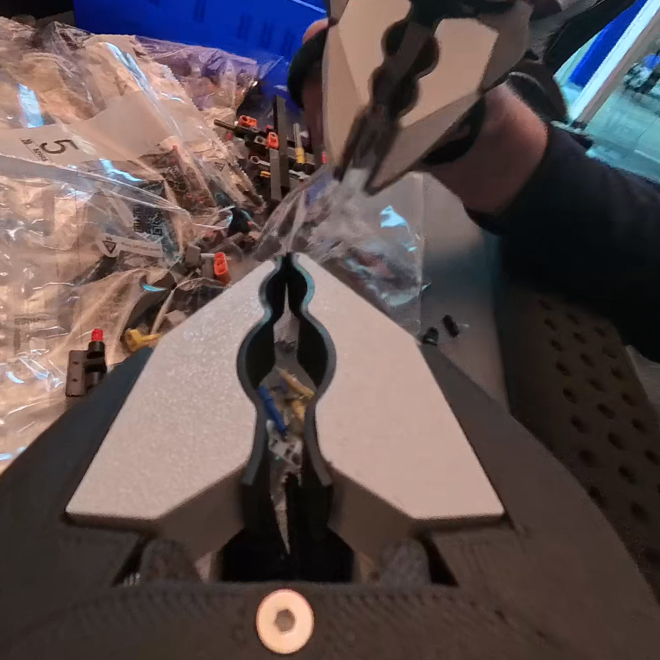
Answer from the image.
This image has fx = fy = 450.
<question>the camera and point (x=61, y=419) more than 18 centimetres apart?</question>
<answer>nope</answer>
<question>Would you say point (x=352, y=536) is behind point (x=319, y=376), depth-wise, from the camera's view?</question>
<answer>nope</answer>
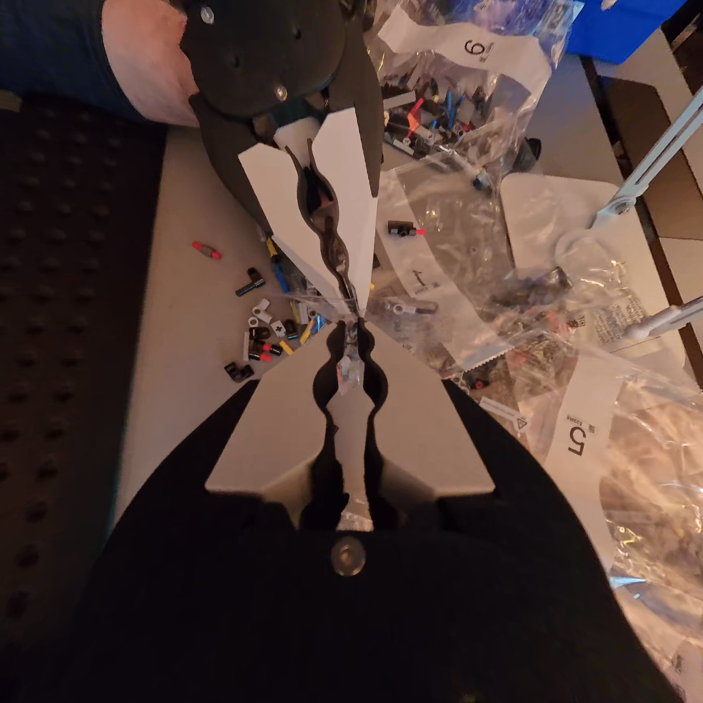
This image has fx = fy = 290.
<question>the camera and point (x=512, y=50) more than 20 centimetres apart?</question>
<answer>yep</answer>
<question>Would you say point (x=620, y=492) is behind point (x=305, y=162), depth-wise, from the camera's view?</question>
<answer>yep</answer>
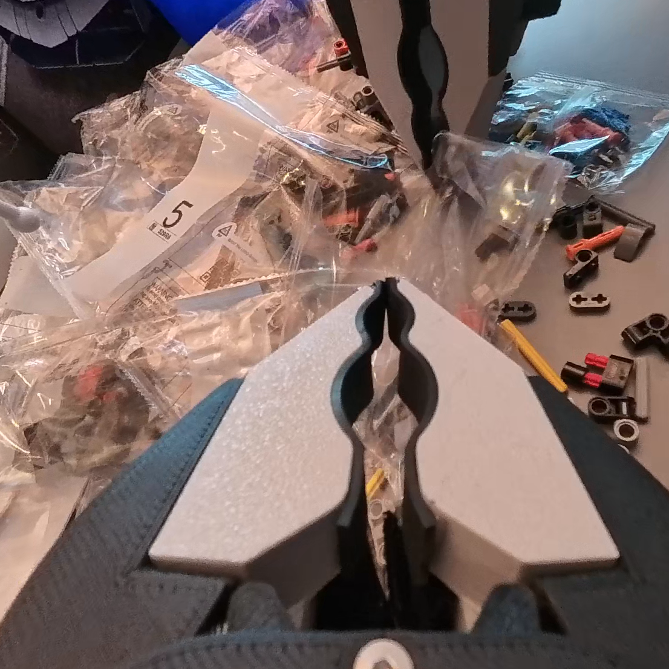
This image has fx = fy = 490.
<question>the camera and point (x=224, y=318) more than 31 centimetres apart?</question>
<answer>nope</answer>
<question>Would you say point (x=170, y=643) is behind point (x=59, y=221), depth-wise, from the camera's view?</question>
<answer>nope</answer>
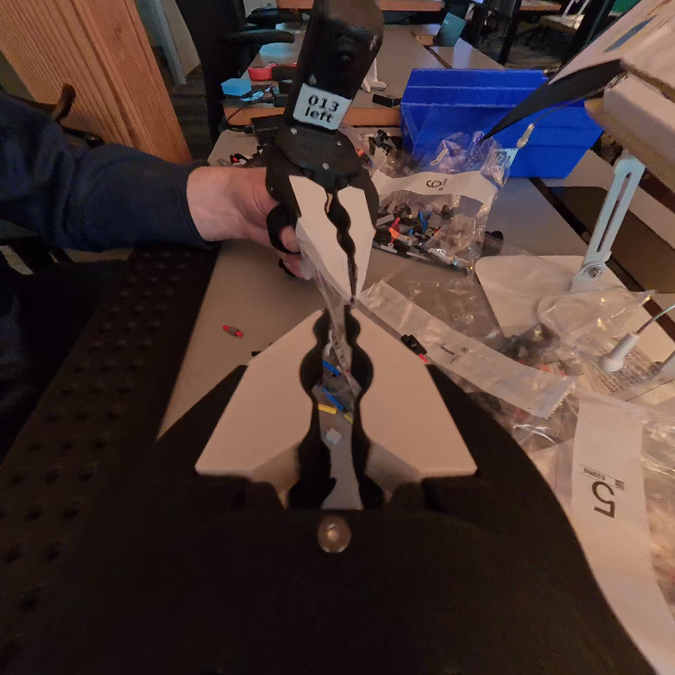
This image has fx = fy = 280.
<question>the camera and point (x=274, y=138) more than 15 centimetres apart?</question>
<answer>yep</answer>
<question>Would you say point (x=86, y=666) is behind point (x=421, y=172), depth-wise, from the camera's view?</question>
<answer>nope</answer>
